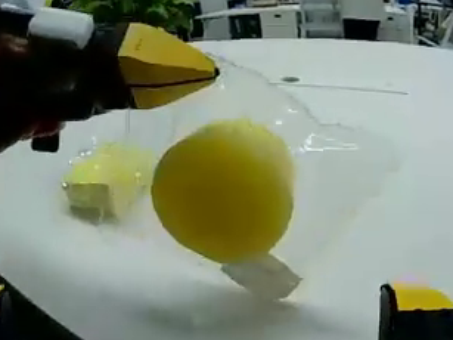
Suppose the yellow ball is to be moved into the small block seen at (104,184)'s column of the photo. Is the needed shift toward the left?
A. no
B. yes
B.
Which side of the frame, right or left, would you cut away to lose the yellow ball while keeping the small block seen at (104,184)?
A. left
B. right
B.
If the camera's far clipping plane were pulled steadily inward, which of the yellow ball or the small block seen at (104,184) would get clipped first?
A. the yellow ball
B. the small block
B.
